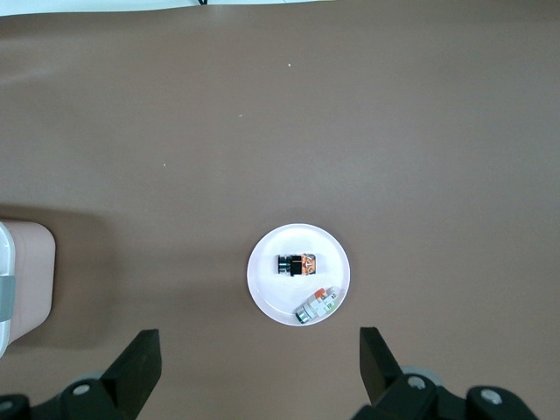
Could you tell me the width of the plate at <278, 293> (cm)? Around 18.2 cm
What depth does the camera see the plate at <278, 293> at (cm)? Around 61.7 cm
